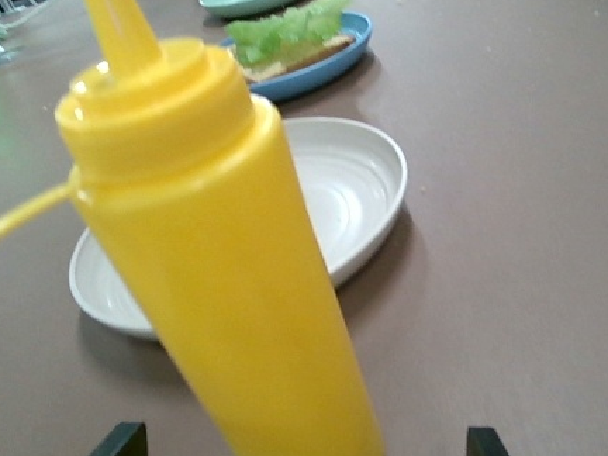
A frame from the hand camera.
From where the picture was taken, the spot at pixel x=121, y=407 is about 249 millimetres away.
The direct distance between the spot at pixel x=472, y=173 and the spot at pixel x=452, y=245 works out to 67 millimetres.
Looking at the spot at pixel x=332, y=31 and the spot at pixel x=538, y=429, what sits nearer the lens is the spot at pixel x=538, y=429.
The photo places the spot at pixel x=428, y=325 at a depth of 233 millimetres.
Seen from the camera, the spot at pixel x=472, y=173 lies at a depth of 318 millimetres.
